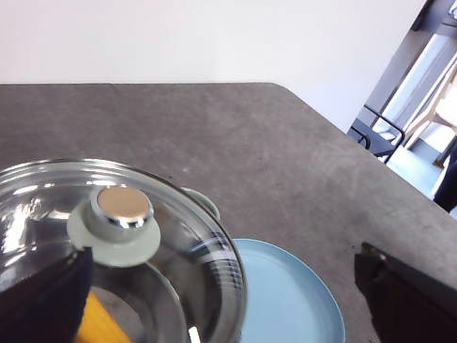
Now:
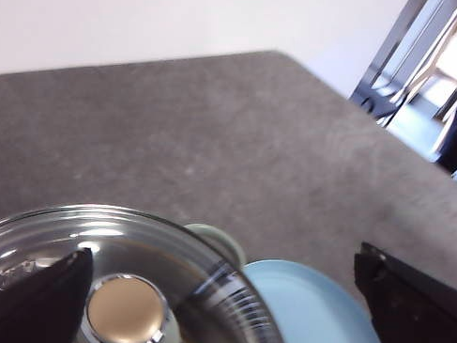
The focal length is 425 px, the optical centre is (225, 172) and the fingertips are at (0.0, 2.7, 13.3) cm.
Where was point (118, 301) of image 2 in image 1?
[119, 200]
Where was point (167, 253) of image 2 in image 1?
[156, 203]
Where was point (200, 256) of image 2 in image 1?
[184, 207]
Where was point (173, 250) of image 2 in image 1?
[161, 202]
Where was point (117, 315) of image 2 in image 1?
[117, 206]
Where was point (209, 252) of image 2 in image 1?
[191, 204]
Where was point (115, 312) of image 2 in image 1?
[116, 205]
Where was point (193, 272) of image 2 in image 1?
[175, 219]
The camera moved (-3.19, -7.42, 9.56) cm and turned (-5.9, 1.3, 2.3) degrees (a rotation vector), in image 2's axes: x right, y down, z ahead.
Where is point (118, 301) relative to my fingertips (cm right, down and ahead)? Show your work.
Match in image 1: (119, 200)
Lens distortion: small
Without the rotation = (119, 200) rotated by (5.9, -1.3, -2.3) degrees = (109, 161)
Shift in y = 161 − 301 = -140 px
Pixels from centre = 161 − 172 = -11 px
Depth = (focal length × move down − pixels from centre × move ahead) ÷ shift = (425 × (-7.42) − (-11) × 9.56) ÷ (-140) = (-3153.5 − (-105.16)) ÷ (-140) = -3048.34 ÷ (-140) = 21.8 cm
Right of the camera = (x − centre x) × depth ÷ focal length = (118 − 225) × 21.8 ÷ 425 = -5.5 cm
Down from the camera = (y − centre y) × depth ÷ focal length = (301 − 172) × 21.8 ÷ 425 = 6.6 cm
Offset = (right, down, depth) − fingertips = (-5.5, 6.6, 21.8) − (0.0, 2.7, 13.3) = (-5.5, 3.9, 8.5) cm
Between the fingers? no
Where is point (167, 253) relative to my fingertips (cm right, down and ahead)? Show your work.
Match in image 1: (156, 203)
Lens distortion: small
Without the rotation = (156, 203) rotated by (5.9, -1.3, -2.3) degrees = (147, 162)
Shift in y = 162 − 253 = -91 px
Pixels from centre = 162 − 172 = -10 px
Depth = (focal length × move down − pixels from centre × move ahead) ÷ shift = (425 × (-7.42) − (-10) × 9.56) ÷ (-91) = (-3153.5 − (-95.6)) ÷ (-91) = -3057.9 ÷ (-91) = 33.6 cm
Right of the camera = (x − centre x) × depth ÷ focal length = (167 − 225) × 33.6 ÷ 425 = -4.6 cm
Down from the camera = (y − centre y) × depth ÷ focal length = (253 − 172) × 33.6 ÷ 425 = 6.4 cm
Offset = (right, down, depth) − fingertips = (-4.6, 6.4, 33.6) − (0.0, 2.7, 13.3) = (-4.6, 3.7, 20.3) cm
Between the fingers? no
